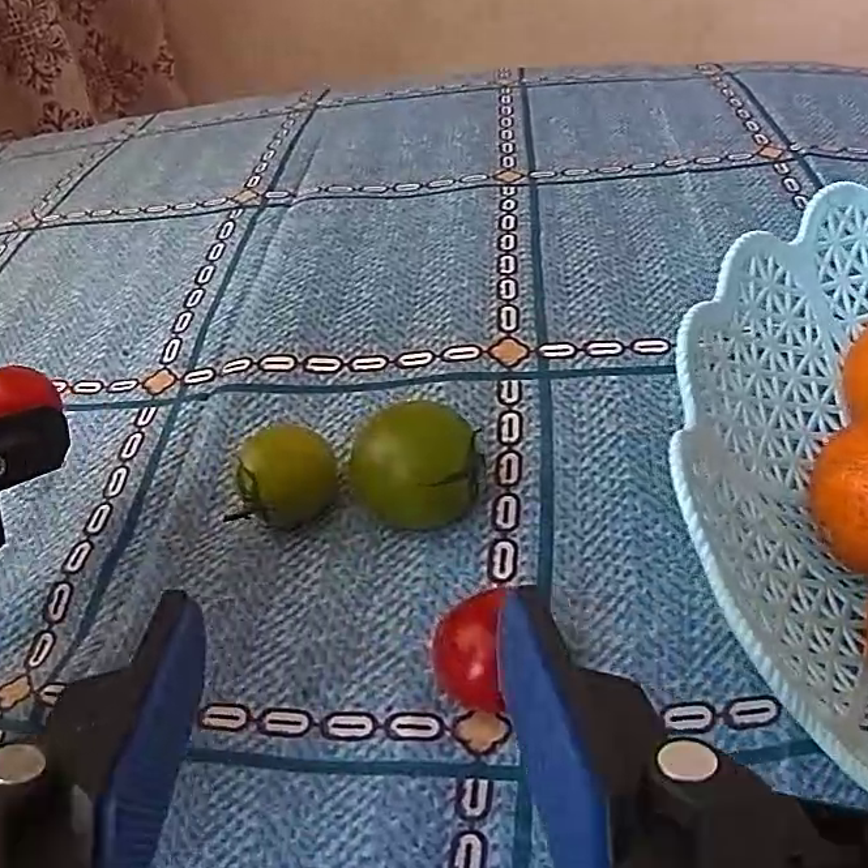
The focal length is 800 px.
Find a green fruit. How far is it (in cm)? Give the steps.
Pixel: (413, 469)
Endpoints: (347, 465), (480, 465)
Apparent size = 480 - 347 = 133 px
Actual size ≈ 3.5 cm
Depth = focal length * actual size / apparent size = 800 * 3.5 / 133 = 21.1 cm
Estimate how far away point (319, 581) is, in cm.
21.5
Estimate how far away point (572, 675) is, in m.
0.095
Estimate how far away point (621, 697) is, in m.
0.090
